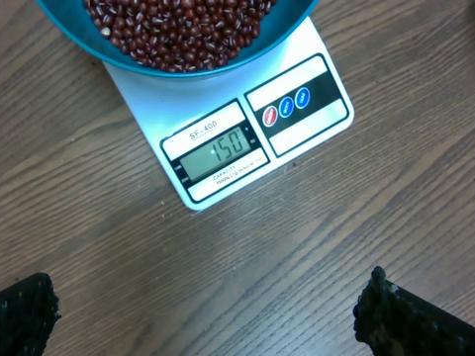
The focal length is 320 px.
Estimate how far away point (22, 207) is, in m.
0.254
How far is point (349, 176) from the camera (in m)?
0.267
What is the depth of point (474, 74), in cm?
27.0
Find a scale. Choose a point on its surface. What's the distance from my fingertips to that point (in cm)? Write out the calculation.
Where the fingertips would meet: pixel (211, 292), depth ≈ 9.5 cm
Scale: pixel (231, 123), depth ≈ 24.2 cm
Ahead = object depth − fingertip depth = 24.2 − 9.5 = 14.7 cm
Right of the fingertips ≈ 1.4 cm
Down from the fingertips ≈ -7.6 cm
Total distance = √(ahead² + right² + down²) = √(14.7² + 1.4² + (-7.6)²) = 16.6 cm
